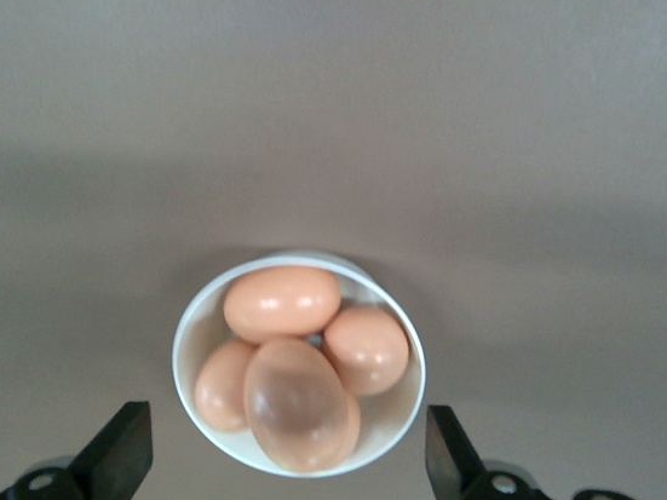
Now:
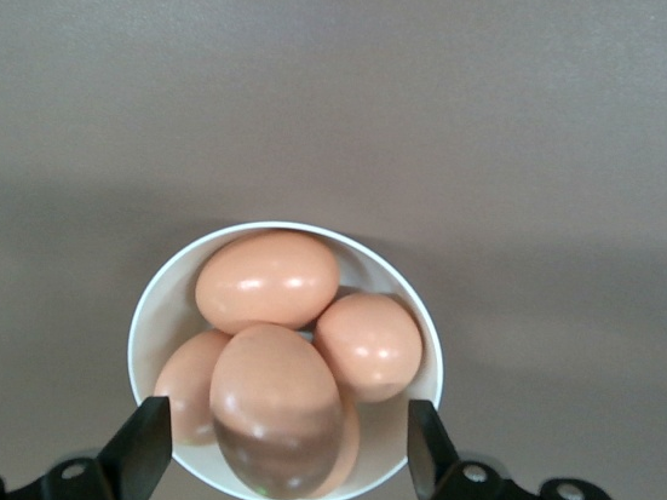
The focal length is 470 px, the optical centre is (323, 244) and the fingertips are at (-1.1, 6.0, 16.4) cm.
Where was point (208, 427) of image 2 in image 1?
[240, 420]
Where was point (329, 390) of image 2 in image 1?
[337, 389]
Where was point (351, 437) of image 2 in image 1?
[354, 421]
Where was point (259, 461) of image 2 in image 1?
[286, 446]
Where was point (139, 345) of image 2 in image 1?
[181, 355]
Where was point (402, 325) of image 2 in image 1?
[393, 334]
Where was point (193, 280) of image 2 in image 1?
[221, 299]
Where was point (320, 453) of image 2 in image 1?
[331, 438]
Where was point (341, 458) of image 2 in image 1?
[347, 439]
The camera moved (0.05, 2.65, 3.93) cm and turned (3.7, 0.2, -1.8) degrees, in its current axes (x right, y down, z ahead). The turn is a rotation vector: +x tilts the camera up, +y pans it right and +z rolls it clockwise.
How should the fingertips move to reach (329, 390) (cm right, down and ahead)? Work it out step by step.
In image 1: (337, 389)
Lens distortion: small
With the camera's turn undone = (337, 389) rotated by (-3.7, -0.2, 1.8) degrees = (331, 423)
Disparity in y = 423 - 390 = 33 px
Pixels from centre = 423 - 244 = 179 px
Depth = (focal length * move down - pixels from centre * move ahead) / disparity = (470 * 2.65 - 179 * 3.93) / 33 = (1245.5 - 703.47) / 33 = 542.03 / 33 = 16.4 cm
Right of the camera = (x - centre x) * depth / focal length = (329 - 323) * 16.4 / 470 = 0.2 cm
Down from the camera = (y - centre y) * depth / focal length = (390 - 244) * 16.4 / 470 = 5.1 cm
From the fingertips = (right, down, depth) - fingertips = (0.2, 5.1, 16.4) - (-1.1, 6.0, 16.4) = (1.3, -0.9, 0.0) cm
Between the fingers? yes
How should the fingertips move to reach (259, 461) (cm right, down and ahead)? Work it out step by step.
In image 1: (286, 446)
Lens distortion: small
With the camera's turn undone = (286, 446) rotated by (-3.7, -0.2, 1.8) degrees = (276, 482)
Disparity in y = 482 - 461 = 21 px
Pixels from centre = 482 - 244 = 238 px
Depth = (focal length * move down - pixels from centre * move ahead) / disparity = (470 * 2.65 - 238 * 3.93) / 21 = (1245.5 - 935.34) / 21 = 310.16 / 21 = 14.8 cm
Right of the camera = (x - centre x) * depth / focal length = (259 - 323) * 14.8 / 470 = -2.0 cm
Down from the camera = (y - centre y) * depth / focal length = (461 - 244) * 14.8 / 470 = 6.8 cm
From the fingertips = (right, down, depth) - fingertips = (-2.0, 6.8, 14.8) - (-1.1, 6.0, 16.4) = (-0.9, 0.8, -1.6) cm
Between the fingers? yes
